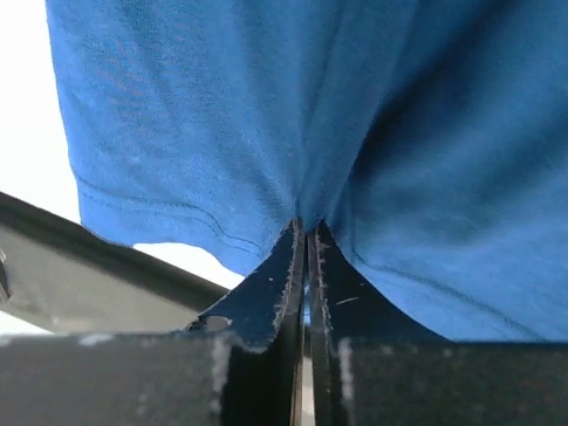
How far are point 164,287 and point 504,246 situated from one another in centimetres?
16.4

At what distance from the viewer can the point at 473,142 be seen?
0.387 feet

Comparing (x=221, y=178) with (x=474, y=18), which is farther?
(x=221, y=178)

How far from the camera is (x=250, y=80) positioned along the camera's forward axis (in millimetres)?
130

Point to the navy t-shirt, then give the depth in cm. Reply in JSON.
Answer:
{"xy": [396, 82], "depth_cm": 12.0}

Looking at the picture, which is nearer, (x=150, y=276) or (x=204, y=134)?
(x=204, y=134)

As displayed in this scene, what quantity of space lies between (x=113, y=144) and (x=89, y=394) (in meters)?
0.15

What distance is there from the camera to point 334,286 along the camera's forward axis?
0.09 metres

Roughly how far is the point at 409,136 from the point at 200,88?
63 mm

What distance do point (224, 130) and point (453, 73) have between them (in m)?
0.07

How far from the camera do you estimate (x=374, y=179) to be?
140 mm

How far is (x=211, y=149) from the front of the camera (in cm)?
15.6

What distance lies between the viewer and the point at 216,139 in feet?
0.50

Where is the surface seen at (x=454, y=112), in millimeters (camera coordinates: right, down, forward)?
(43, -25, 117)

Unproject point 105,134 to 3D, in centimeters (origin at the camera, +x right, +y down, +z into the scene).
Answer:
(-6.1, -2.7, 16.4)

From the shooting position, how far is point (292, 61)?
4.70 inches

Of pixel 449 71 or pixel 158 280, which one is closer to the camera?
pixel 449 71

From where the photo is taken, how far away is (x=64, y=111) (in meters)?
0.16
